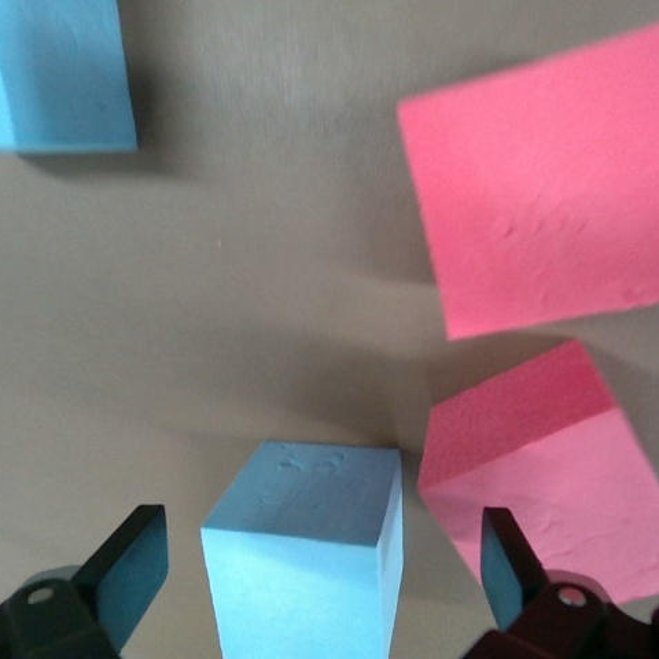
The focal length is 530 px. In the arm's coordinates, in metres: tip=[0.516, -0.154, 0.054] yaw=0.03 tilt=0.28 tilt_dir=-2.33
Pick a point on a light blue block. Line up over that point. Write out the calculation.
Light blue block: at (305, 551)
Going straight down, the gripper lands at: (351, 470)
Offset right in the image ~ -0.008 m
Offset up in the image ~ -0.011 m
Image right, in the arm's axes = (cos(yaw), sin(yaw)) = (cos(0.03), sin(0.03)) = (1.000, 0.030)
Image up, in the arm's axes = (-sin(yaw), cos(yaw)) = (-0.030, 1.000)
Move = offset right * image right + offset up * image up = -0.008 * (1.000, 0.030) + (-0.011) * (-0.030, 1.000) = (-0.008, -0.011) m
New position = tip + move = (0.516, -0.154) + (-0.008, -0.011) = (0.508, -0.165) m
Length of the move = sqrt((-0.008)**2 + (-0.011)**2) = 0.014 m
Already lined up (within 0.02 m)? 0.014 < 0.02, so yes
